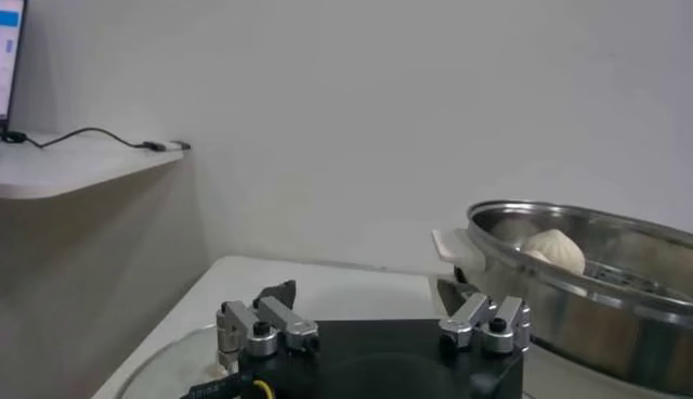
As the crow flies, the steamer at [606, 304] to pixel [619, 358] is 4.3 cm.
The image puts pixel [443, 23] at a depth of 64.0 cm.
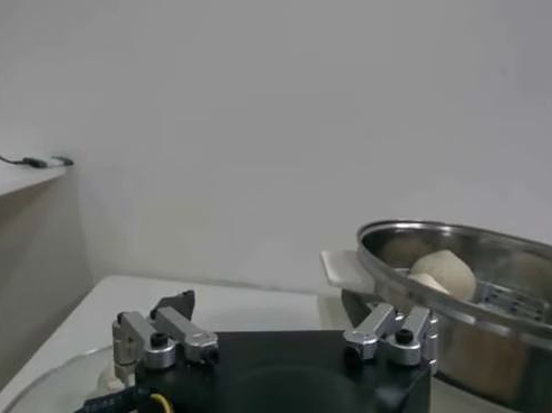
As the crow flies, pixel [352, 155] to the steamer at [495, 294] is 33.2 cm.
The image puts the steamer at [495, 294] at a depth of 50.8 cm.
